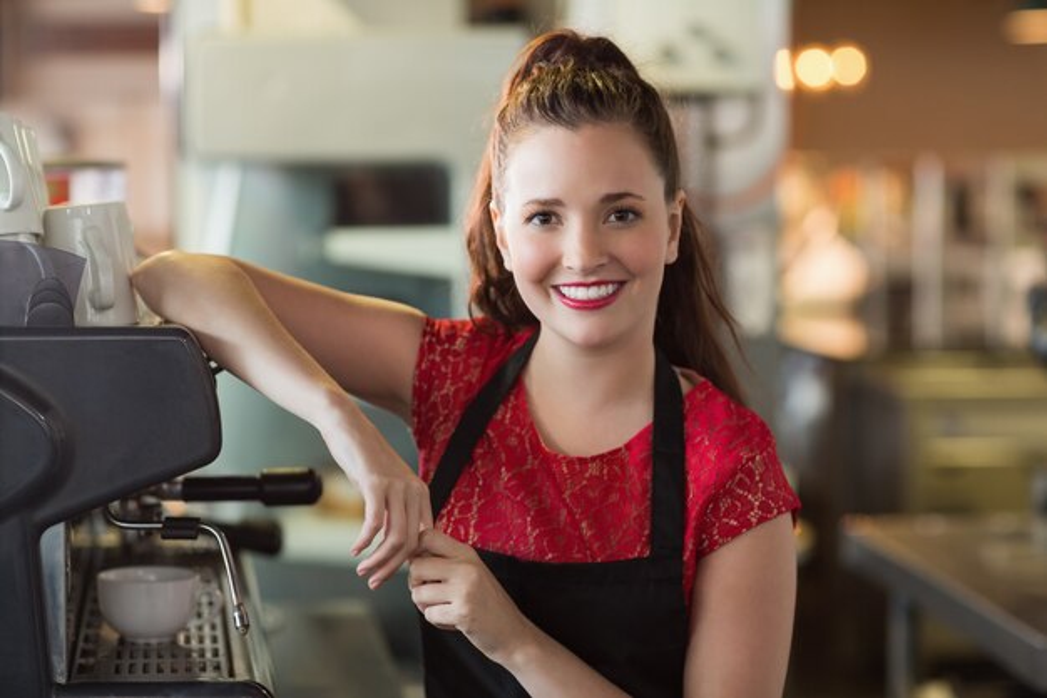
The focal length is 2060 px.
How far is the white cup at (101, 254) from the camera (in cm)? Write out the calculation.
Edge pixels: (91, 203), (91, 326)
Physical size ≈ 9.0 cm
Apparent size = 326 − 203 = 123 px
Depth = focal length × physical size ÷ apparent size = 2060 × 9.0 ÷ 123 = 150.7 cm
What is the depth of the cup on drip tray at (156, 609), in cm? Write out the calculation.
Edge pixels: (96, 591), (202, 591)
Physical size ≈ 8.7 cm
Apparent size = 202 − 96 = 106 px
Depth = focal length × physical size ÷ apparent size = 2060 × 8.7 ÷ 106 = 169.1 cm
